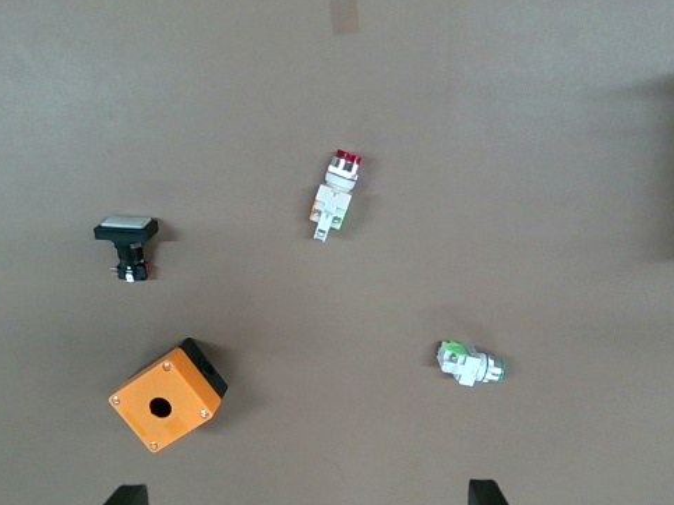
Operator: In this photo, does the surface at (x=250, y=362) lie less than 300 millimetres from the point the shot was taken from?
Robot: Nope.
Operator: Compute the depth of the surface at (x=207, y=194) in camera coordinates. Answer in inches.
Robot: 20.9 inches.
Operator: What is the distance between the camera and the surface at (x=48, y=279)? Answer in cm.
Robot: 55.9 centimetres.
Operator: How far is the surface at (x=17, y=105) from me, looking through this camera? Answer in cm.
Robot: 52.4 centimetres.
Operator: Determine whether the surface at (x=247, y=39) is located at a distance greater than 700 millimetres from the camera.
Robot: Nope.
